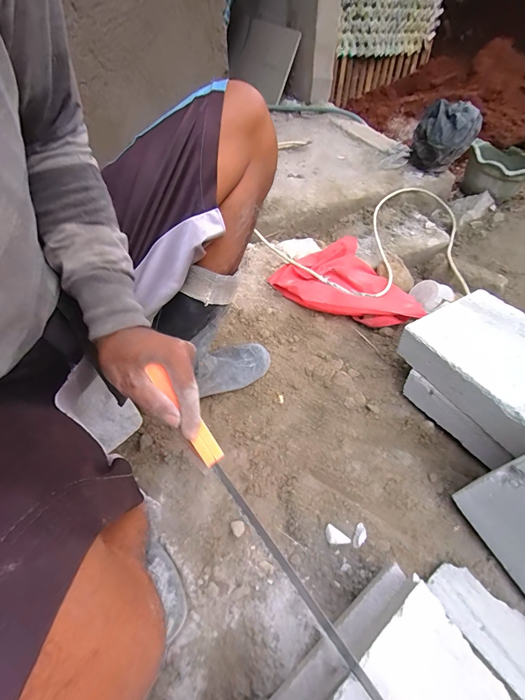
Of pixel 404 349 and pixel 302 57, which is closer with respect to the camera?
pixel 404 349

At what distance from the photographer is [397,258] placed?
95.0 cm

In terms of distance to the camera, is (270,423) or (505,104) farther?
(505,104)

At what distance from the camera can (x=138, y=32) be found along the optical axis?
568 mm

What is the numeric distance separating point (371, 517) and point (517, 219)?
3.810 feet

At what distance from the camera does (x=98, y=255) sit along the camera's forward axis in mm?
342

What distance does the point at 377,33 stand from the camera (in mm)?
1695

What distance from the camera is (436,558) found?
1.601 ft

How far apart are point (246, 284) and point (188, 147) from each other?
1.480ft

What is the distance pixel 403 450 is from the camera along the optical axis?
595 millimetres

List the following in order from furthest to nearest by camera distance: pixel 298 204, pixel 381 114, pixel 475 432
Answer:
pixel 381 114
pixel 298 204
pixel 475 432

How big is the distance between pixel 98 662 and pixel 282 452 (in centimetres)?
50.6

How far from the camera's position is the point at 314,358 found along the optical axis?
0.748 m

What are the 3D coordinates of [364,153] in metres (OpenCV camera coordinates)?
(0.410, -0.788, 1.342)

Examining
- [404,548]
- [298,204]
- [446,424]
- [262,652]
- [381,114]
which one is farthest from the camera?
[381,114]

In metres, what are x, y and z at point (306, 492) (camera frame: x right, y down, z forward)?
(0.070, 0.228, 0.536)

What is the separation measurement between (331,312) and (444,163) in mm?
728

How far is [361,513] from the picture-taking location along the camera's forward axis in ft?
1.728

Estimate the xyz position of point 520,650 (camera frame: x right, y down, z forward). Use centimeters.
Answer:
(31.3, 36.5, 40.8)

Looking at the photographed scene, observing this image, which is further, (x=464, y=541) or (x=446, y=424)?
(x=446, y=424)

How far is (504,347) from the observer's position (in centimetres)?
54.7

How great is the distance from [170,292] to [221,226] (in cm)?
11.9

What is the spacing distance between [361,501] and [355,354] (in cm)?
31.1
